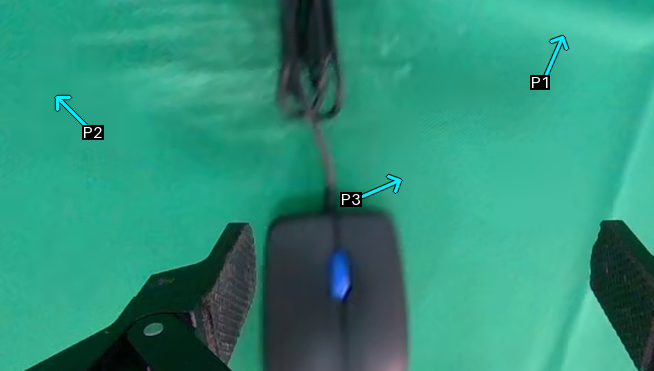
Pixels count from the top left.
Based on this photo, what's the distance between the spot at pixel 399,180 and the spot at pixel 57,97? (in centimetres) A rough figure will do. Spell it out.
eleven centimetres
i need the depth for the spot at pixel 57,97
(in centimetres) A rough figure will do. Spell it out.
seventeen centimetres
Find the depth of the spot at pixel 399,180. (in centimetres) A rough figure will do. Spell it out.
twenty centimetres
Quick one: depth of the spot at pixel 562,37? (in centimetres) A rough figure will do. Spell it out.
twenty centimetres
